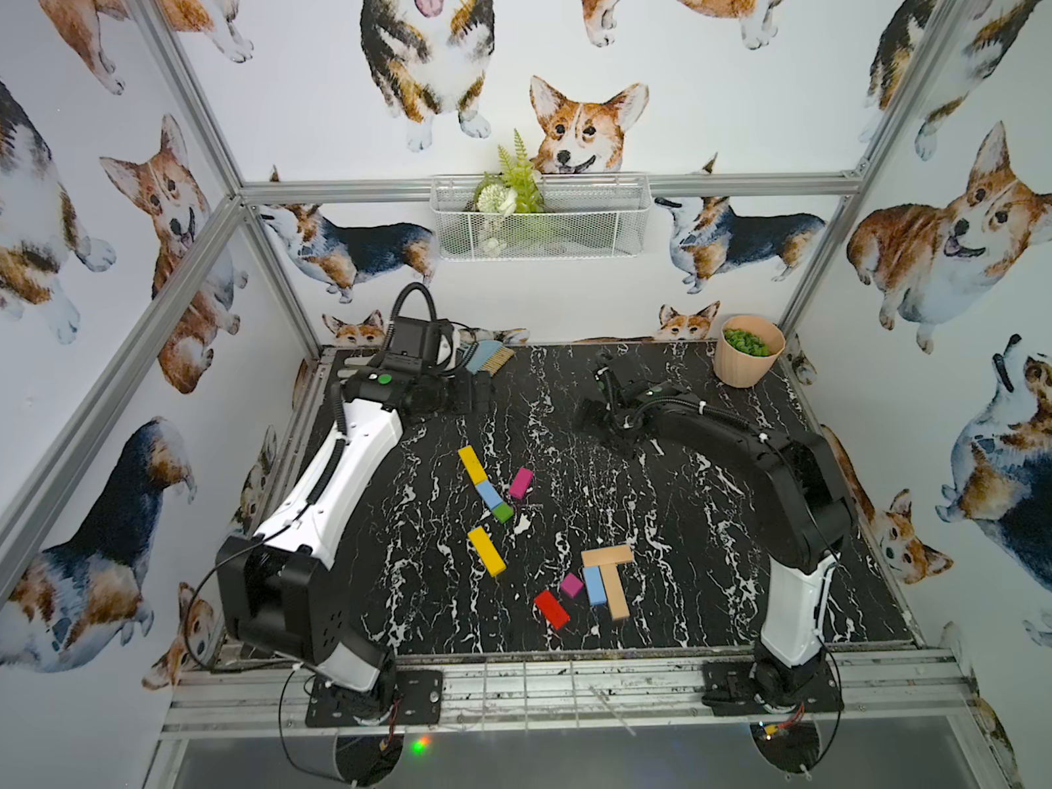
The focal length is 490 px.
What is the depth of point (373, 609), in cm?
84.4
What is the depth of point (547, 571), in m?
0.879
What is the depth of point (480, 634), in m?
0.814
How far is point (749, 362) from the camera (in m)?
1.074
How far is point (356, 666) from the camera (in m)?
0.590
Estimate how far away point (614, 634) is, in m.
0.814
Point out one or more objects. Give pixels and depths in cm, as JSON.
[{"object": "short yellow block", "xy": [468, 458], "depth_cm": 102.6}, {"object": "long yellow block", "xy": [490, 557], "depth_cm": 89.2}, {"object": "small magenta block", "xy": [572, 584], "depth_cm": 86.1}, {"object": "red block", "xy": [553, 611], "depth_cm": 83.4}, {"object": "long natural wood block", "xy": [603, 556], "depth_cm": 90.4}, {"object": "pink pot with greens", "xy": [747, 347], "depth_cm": 107.4}]
